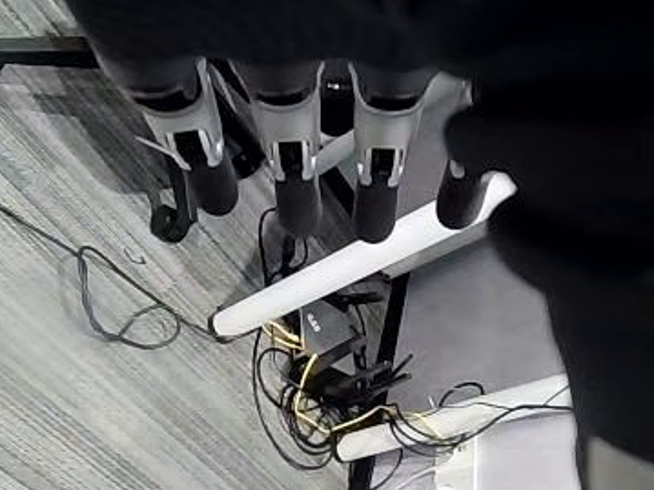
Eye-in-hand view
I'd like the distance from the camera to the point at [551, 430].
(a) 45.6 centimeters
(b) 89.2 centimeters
b
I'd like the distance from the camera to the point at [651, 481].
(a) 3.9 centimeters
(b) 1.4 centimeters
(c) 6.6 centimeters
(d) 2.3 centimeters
c
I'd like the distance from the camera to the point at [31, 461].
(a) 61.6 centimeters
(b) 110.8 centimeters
a
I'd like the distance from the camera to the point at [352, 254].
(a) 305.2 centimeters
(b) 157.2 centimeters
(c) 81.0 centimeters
c
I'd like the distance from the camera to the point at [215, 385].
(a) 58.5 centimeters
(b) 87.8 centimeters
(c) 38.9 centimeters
b
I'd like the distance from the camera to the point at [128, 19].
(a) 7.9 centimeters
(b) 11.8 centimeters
a
